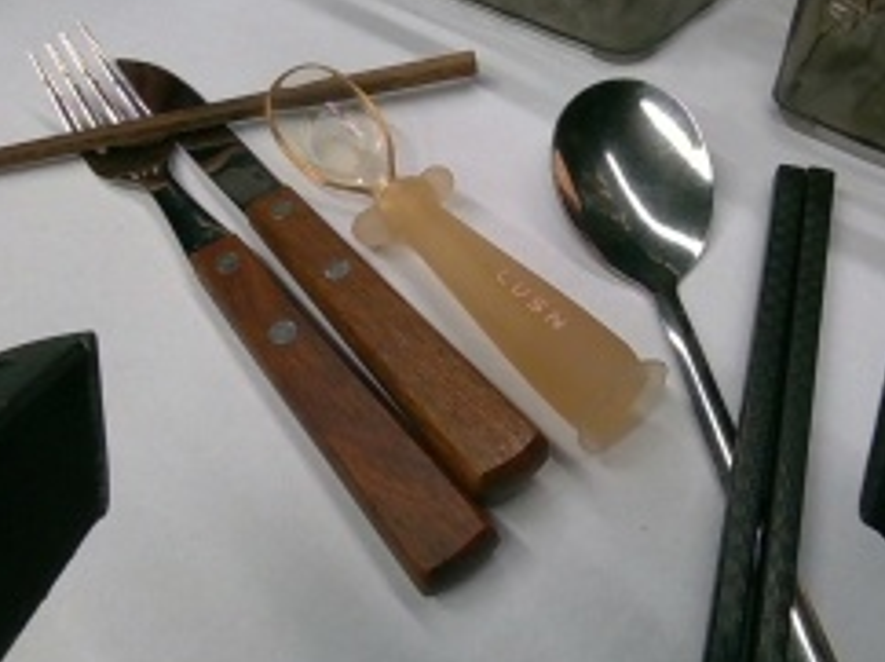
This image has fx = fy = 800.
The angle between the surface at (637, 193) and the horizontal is 23 degrees.
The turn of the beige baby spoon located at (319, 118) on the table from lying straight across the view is 59 degrees.
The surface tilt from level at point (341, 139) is 5 degrees.
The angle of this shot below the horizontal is 51 degrees.
